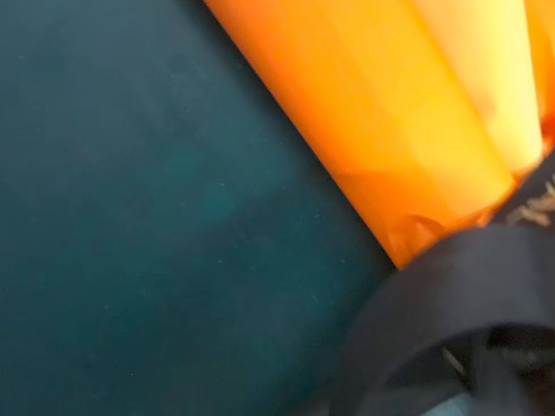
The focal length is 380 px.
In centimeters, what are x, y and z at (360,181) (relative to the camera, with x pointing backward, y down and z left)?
(-13.3, -0.9, -3.0)

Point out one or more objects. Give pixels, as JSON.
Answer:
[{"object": "black lettered ribbon", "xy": [469, 287]}]

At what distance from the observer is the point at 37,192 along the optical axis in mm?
166

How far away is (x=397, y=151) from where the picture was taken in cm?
12.2

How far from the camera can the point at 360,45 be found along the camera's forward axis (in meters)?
0.126

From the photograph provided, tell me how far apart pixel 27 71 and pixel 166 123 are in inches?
2.49

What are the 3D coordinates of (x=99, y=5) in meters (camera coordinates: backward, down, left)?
(-0.194, -0.085, 0.078)

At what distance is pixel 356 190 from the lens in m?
0.136

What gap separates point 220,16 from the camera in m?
0.168

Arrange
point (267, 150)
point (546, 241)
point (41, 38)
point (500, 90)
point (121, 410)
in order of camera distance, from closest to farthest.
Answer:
point (546, 241) → point (500, 90) → point (121, 410) → point (267, 150) → point (41, 38)

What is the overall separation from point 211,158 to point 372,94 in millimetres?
74

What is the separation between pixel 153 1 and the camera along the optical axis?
0.634 feet

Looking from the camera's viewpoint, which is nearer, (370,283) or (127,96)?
(370,283)

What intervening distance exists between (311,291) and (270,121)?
7.2 cm

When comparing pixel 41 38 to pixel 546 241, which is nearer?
pixel 546 241

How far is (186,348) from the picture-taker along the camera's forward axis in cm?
14.4

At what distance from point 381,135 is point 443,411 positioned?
9.7 centimetres

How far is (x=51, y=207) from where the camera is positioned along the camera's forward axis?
16.4cm
